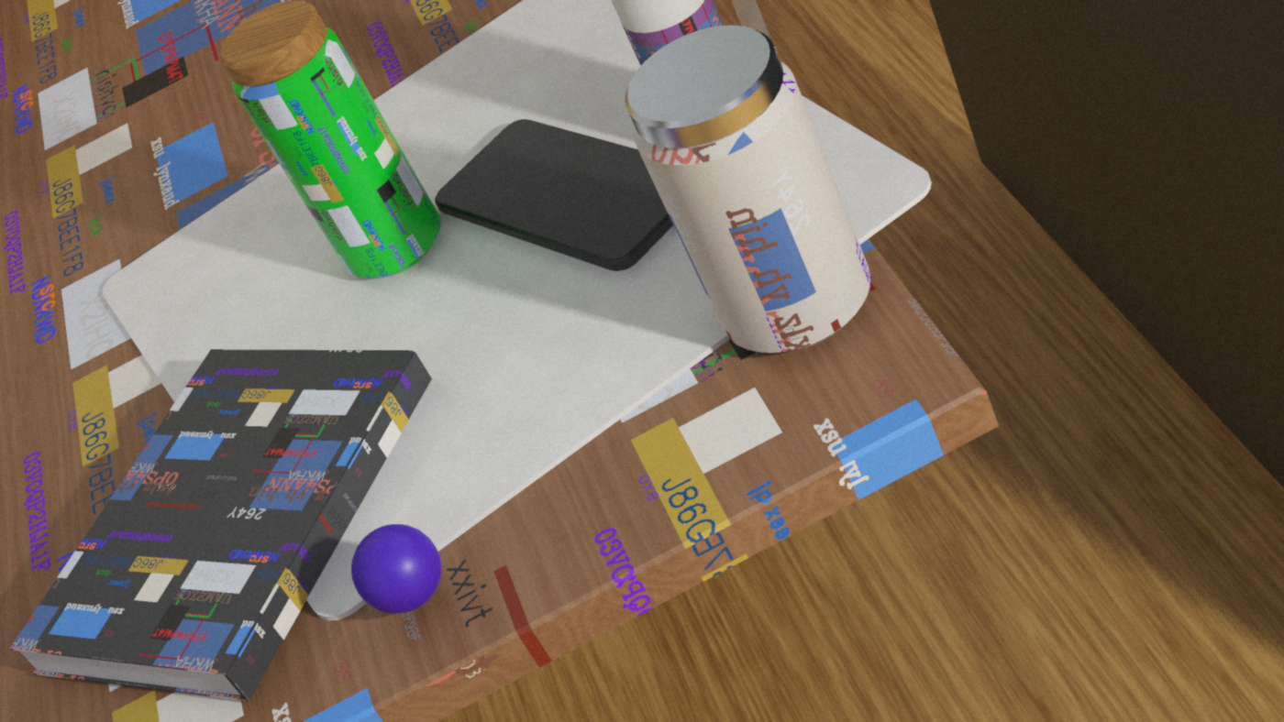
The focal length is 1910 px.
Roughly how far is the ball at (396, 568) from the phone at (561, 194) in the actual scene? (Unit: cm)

27.7

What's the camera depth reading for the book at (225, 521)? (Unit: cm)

91.6

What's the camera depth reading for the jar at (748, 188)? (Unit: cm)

81.6

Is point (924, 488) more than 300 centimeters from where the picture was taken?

nope

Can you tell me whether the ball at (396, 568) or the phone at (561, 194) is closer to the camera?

ball

